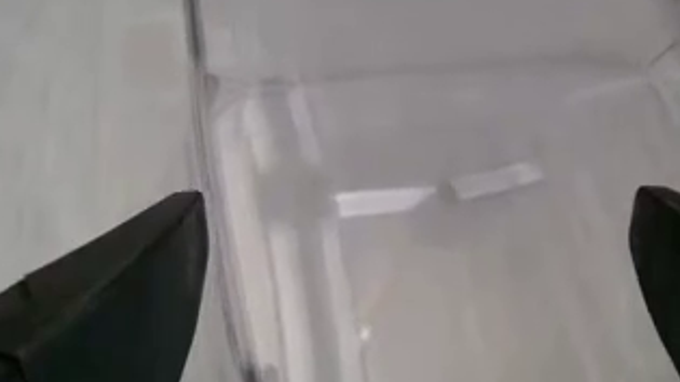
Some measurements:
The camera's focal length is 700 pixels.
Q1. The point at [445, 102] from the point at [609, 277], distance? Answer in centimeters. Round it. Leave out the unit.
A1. 10

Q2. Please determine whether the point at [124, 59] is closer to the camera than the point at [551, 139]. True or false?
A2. True.

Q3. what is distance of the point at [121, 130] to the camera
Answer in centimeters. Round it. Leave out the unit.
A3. 26

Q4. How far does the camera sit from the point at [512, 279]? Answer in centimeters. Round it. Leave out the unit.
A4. 28

